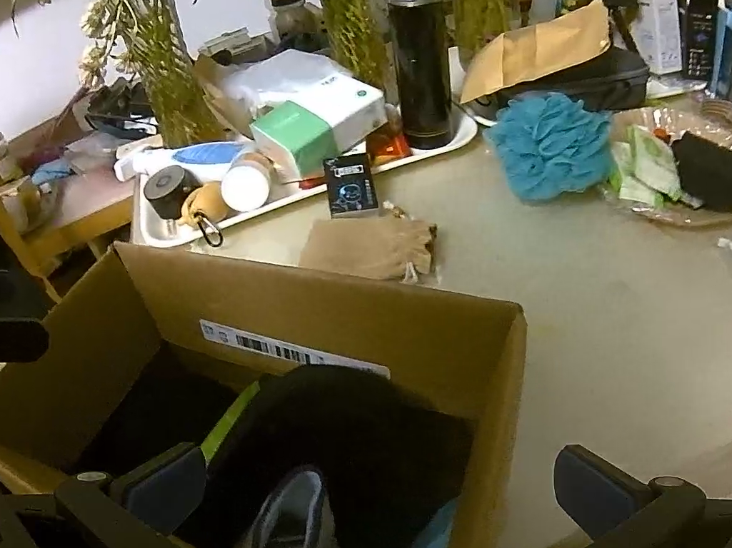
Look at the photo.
What horizontal direction, left or right, takes the black case at <609, 83> to the small black box at <351, 195> in this picture?
[A] right [B] left
Answer: [B] left
Which way does the brown envelope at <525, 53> need to move, left or right, to be horizontally centred in the photo?
[A] right [B] left
Answer: [B] left
Is the small black box at <351, 195> narrow enough to fit in a gripper that opens to 10 cm?
[A] No [B] Yes
Answer: [B] Yes
To bring the small black box at <351, 195> over to the black case at <609, 83>, does the robot need to move it down or up in the image?
[A] up [B] down
Answer: [A] up
